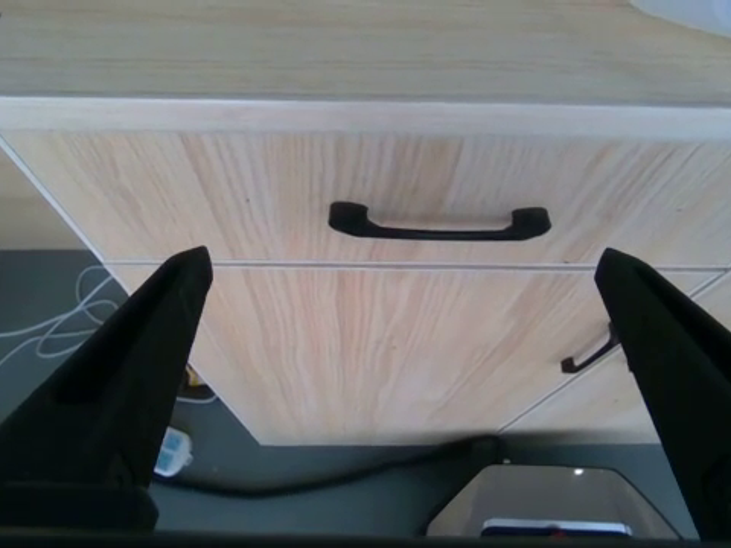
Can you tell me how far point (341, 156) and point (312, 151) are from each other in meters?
0.014

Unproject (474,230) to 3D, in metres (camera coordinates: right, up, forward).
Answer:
(0.066, 0.026, 0.305)

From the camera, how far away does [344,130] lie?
23.2cm

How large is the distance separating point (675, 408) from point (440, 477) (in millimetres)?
926

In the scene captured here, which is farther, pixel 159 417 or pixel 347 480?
pixel 347 480

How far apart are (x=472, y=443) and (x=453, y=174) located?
801 millimetres

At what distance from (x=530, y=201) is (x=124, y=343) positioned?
0.783 ft

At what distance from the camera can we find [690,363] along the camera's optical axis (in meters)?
0.090

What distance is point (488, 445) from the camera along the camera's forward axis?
963mm

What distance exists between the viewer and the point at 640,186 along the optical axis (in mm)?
273

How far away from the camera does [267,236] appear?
31.0 centimetres

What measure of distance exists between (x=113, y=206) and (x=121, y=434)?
232 millimetres

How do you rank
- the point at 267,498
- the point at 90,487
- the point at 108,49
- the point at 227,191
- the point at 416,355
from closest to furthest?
1. the point at 90,487
2. the point at 108,49
3. the point at 227,191
4. the point at 416,355
5. the point at 267,498

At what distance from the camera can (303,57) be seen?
0.231 metres

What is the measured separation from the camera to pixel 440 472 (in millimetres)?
950

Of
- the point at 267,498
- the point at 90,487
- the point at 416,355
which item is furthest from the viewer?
the point at 267,498

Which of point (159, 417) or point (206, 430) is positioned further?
point (206, 430)

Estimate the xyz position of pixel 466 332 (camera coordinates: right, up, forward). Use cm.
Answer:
(9.1, -5.2, 45.1)

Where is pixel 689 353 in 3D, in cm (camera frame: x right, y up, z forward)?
(5.9, -1.5, 9.1)

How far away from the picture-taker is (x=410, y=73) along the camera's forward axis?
9.00 inches

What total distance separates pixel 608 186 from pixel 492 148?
3.01 inches

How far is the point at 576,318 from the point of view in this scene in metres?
0.428

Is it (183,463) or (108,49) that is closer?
(108,49)
